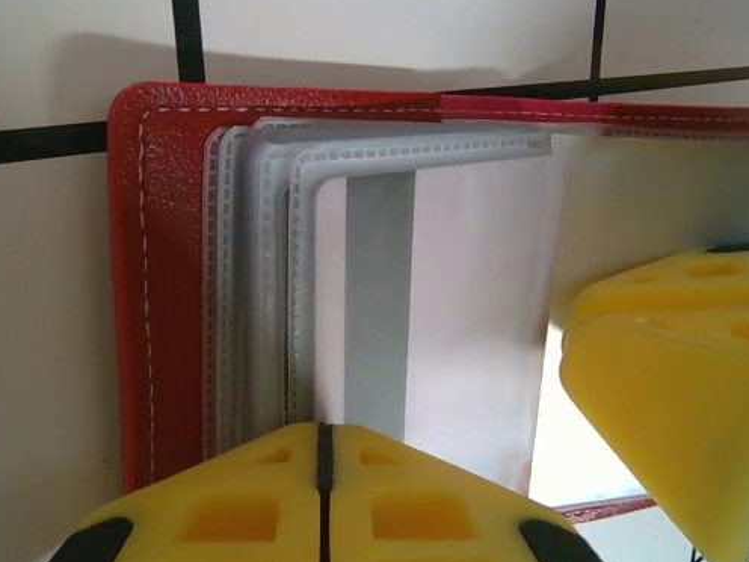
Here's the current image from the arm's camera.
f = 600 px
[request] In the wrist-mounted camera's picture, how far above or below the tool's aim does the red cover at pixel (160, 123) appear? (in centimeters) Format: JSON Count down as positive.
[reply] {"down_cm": -5.2}
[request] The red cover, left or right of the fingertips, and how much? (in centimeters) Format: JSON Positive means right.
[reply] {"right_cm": -2.1}
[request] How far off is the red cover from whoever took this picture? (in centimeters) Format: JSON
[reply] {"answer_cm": 7.5}
